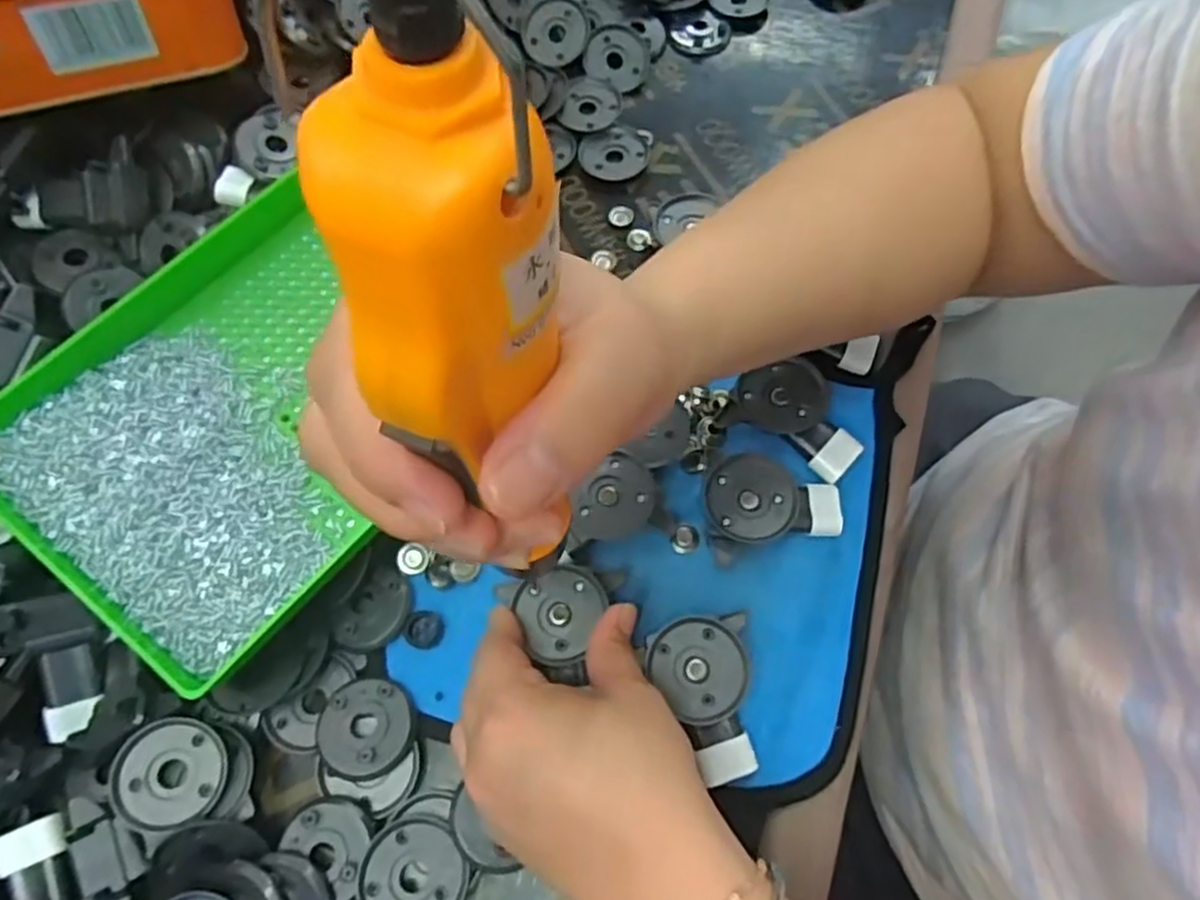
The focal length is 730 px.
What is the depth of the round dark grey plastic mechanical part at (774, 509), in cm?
34.0
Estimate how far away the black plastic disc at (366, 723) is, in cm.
31.7
